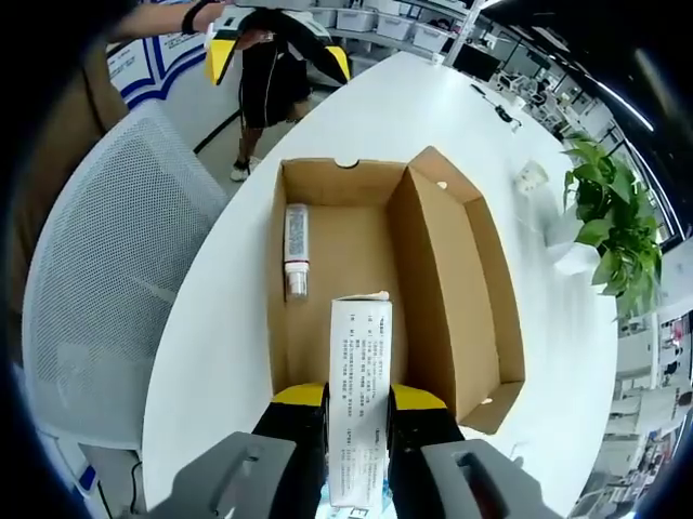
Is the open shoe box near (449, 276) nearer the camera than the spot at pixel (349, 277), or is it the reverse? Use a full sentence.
Of the open shoe box near (449, 276) and the spot at pixel (349, 277), the shallower in depth is the open shoe box near (449, 276).
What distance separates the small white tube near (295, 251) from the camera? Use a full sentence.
The image puts the small white tube near (295, 251) at a depth of 25.4 cm.
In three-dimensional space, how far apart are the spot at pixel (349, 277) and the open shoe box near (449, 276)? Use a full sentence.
Between the spot at pixel (349, 277) and the open shoe box near (449, 276), the distance is 12.1 cm.
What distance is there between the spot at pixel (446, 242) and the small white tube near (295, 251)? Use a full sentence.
The distance of the spot at pixel (446, 242) from the small white tube near (295, 251) is about 17.4 cm.
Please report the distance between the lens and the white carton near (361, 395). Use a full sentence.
The image puts the white carton near (361, 395) at a depth of 9.0 cm.
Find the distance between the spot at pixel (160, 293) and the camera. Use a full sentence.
The spot at pixel (160, 293) appears at a camera distance of 24.3 cm.
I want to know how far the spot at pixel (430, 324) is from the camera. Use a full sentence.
The distance between the lens and the spot at pixel (430, 324) is 22.8 cm.
